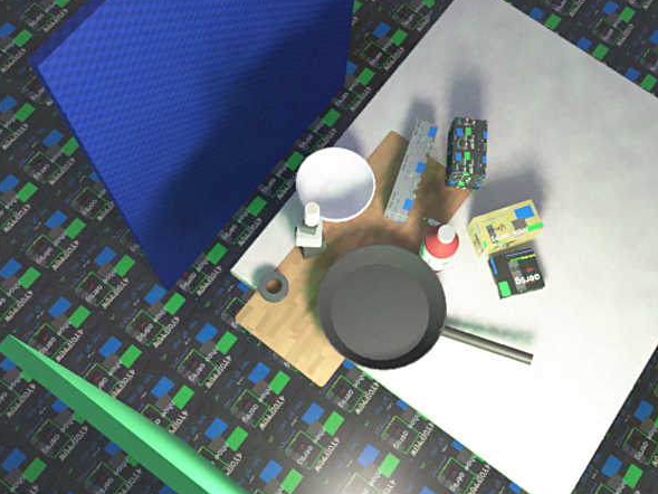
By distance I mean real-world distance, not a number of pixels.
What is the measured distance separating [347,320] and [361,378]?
0.808 m

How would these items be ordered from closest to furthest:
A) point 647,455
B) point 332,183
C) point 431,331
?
1. point 431,331
2. point 332,183
3. point 647,455

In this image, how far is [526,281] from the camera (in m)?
1.488

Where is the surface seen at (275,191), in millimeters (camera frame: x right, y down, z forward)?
(-164, -170, 2413)

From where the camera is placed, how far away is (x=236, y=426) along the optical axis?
2.191m

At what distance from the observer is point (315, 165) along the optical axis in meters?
1.548

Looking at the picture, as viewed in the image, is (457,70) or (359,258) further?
(457,70)

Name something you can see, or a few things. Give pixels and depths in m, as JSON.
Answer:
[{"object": "box", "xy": [516, 273], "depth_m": 1.492}, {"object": "bowl", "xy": [336, 183], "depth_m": 1.560}, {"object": "pan", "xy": [390, 310], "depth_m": 1.484}]

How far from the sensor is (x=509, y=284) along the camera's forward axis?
58.46 inches

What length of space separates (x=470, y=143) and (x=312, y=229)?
377 mm

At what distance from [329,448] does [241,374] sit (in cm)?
31.8

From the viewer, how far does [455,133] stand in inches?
60.23

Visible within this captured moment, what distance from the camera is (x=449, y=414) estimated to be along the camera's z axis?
1.431 metres

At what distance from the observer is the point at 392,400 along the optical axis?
222.8 centimetres

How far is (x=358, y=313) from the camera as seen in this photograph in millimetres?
1479

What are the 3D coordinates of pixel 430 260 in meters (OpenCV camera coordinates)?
(0.189, 0.026, 1.457)

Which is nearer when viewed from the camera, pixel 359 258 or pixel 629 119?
pixel 359 258

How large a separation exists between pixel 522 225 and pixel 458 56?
0.423 m
